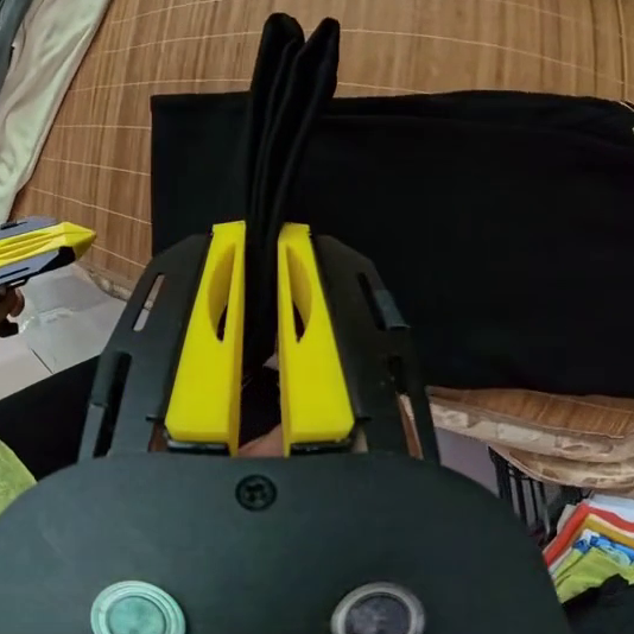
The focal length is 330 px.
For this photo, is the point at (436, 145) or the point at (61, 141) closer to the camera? Going with the point at (436, 145).
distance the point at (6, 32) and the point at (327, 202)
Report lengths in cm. Looks like 58.8 centimeters.
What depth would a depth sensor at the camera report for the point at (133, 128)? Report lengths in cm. It's roughly 32.3 centimeters from the lens.
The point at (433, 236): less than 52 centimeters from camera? yes
